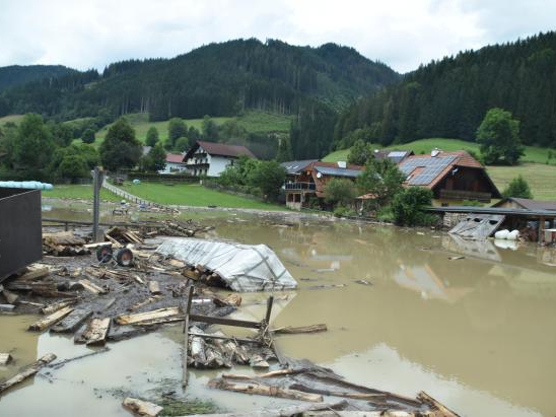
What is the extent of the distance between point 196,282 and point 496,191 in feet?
169

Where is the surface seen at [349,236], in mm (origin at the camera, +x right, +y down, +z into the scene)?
(5634, 2236, 35182)

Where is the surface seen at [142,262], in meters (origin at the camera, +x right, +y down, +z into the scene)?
(-5.21, 2.07, 17.43)

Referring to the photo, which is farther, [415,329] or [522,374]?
[415,329]

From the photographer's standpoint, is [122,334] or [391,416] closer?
[391,416]

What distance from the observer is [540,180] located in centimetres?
6622

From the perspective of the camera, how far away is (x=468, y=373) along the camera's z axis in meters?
8.76

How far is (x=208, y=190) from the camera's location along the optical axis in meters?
72.7

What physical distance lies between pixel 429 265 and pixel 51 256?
1710cm

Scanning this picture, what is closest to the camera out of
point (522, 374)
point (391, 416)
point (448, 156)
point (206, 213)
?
point (391, 416)

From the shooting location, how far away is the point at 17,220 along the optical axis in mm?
11132

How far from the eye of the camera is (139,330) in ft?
32.6

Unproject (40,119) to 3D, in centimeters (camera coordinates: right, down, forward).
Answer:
(-3651, -1371, 6988)

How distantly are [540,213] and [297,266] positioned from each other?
23212mm

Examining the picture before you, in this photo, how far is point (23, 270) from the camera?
12372 mm

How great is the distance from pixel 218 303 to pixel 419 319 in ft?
18.5

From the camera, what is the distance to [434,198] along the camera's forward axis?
175ft

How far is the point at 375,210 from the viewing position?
54716 millimetres

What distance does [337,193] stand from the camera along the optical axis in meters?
57.4

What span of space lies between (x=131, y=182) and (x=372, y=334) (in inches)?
2587

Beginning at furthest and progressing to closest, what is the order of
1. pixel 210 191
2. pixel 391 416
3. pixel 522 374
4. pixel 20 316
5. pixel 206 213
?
pixel 210 191 > pixel 206 213 > pixel 20 316 > pixel 522 374 > pixel 391 416

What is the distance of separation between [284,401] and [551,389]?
16.9ft

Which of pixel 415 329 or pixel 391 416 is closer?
pixel 391 416
